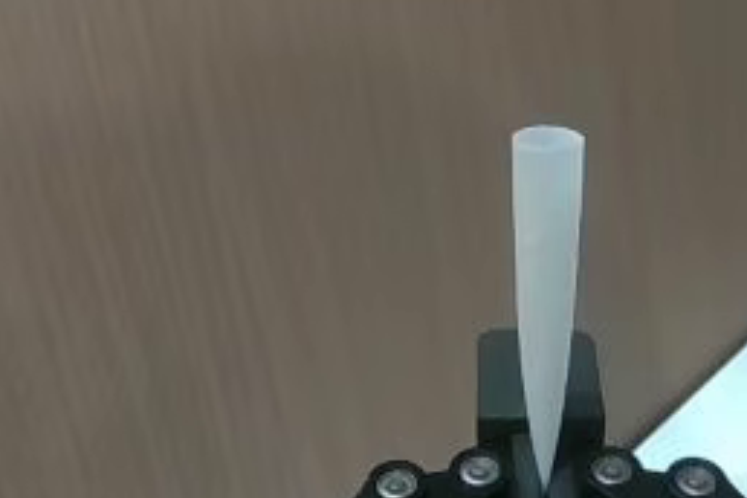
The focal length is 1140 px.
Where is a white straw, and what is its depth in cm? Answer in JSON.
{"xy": [548, 154], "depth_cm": 15.1}
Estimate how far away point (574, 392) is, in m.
0.164
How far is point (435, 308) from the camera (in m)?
0.561
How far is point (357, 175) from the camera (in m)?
0.513
